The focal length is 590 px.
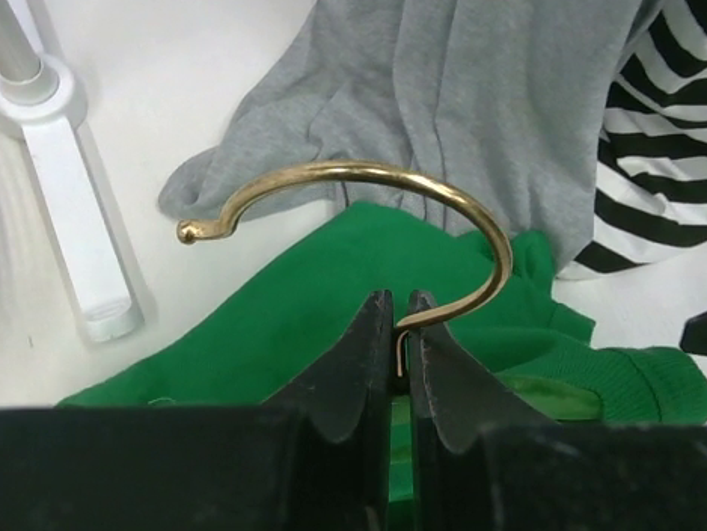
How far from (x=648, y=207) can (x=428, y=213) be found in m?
0.171

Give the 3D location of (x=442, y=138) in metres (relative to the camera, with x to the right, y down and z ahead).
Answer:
(0.061, -0.087, 0.393)

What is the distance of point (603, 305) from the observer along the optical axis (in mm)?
429

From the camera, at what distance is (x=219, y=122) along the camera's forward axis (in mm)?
443

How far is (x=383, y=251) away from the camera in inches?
14.61

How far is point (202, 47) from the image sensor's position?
46.3cm

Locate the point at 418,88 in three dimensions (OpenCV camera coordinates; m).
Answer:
(0.044, -0.121, 0.393)

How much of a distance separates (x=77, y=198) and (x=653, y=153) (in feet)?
1.322

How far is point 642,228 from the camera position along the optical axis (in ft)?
1.368

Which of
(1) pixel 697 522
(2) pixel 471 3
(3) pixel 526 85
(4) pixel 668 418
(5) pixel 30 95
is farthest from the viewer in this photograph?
(5) pixel 30 95

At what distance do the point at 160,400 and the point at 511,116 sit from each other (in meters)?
0.279

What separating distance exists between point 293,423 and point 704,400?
185 mm

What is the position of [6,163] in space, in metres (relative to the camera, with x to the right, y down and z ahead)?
(-0.236, -0.070, 0.414)

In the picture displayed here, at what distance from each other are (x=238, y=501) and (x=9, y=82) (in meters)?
0.434

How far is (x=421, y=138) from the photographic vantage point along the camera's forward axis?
389 mm

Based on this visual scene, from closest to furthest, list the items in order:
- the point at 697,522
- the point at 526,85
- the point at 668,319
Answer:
the point at 697,522, the point at 526,85, the point at 668,319

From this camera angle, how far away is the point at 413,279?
359 millimetres

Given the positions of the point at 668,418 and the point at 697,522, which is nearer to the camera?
the point at 697,522

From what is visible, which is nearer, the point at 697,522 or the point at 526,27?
the point at 697,522

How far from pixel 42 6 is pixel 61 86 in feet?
0.337

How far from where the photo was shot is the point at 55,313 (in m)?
0.385

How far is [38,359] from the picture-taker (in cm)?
37.5

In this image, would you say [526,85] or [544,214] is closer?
[526,85]
